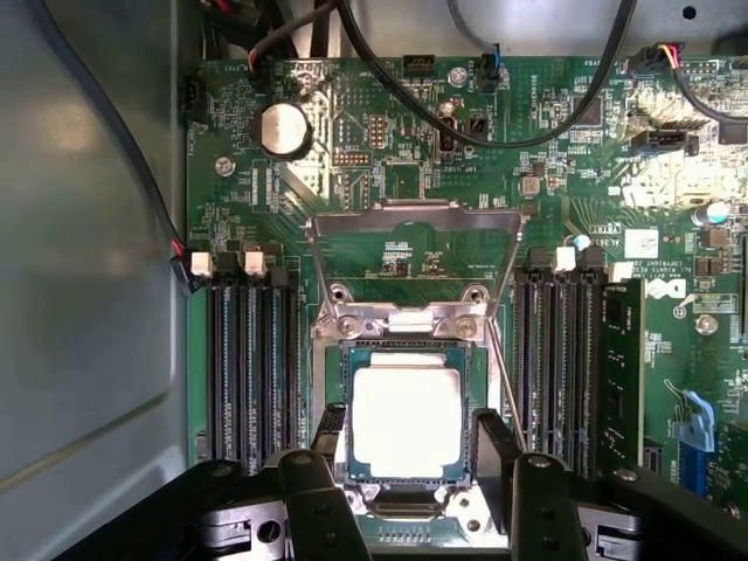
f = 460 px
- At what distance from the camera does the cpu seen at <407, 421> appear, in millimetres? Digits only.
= 180
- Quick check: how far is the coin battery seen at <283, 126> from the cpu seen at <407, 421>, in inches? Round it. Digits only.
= 5
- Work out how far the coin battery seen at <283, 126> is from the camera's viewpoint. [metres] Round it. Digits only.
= 0.18
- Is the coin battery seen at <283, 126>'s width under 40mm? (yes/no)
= Yes
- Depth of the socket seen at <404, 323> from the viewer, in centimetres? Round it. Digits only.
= 18
